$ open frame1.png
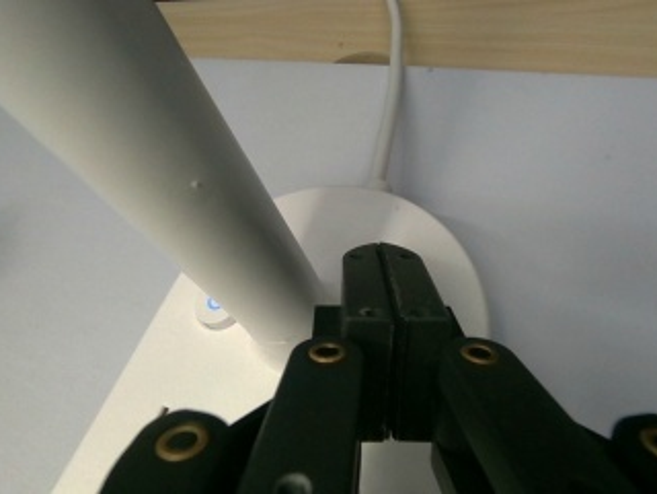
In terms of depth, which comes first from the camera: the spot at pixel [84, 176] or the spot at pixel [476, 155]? The spot at pixel [84, 176]
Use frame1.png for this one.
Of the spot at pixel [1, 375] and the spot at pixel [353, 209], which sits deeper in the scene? The spot at pixel [1, 375]
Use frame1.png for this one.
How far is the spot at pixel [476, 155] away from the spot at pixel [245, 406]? 5.3 inches
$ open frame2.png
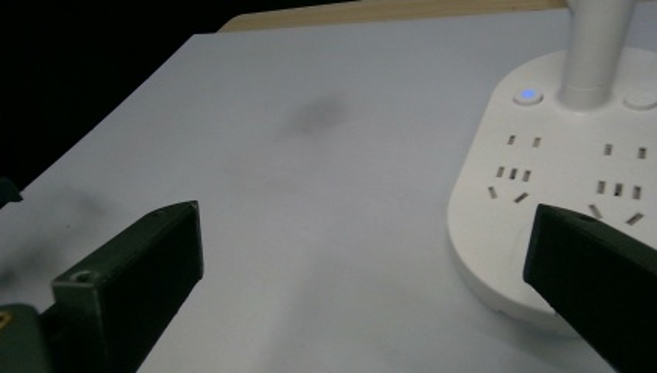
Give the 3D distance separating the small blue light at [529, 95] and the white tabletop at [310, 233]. 6.7 inches
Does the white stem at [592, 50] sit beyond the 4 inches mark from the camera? Yes
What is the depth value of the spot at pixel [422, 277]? 7.8 inches
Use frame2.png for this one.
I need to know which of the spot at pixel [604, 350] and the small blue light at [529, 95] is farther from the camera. The small blue light at [529, 95]
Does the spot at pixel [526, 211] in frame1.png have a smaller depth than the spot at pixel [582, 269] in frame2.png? No
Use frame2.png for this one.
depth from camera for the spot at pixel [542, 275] 3.4 inches
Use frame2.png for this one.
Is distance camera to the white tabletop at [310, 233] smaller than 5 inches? No
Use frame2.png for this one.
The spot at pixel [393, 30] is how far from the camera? 14.7 inches
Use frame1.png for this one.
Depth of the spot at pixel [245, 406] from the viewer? 4.2 inches
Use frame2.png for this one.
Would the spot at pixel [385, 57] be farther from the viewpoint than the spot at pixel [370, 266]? Yes
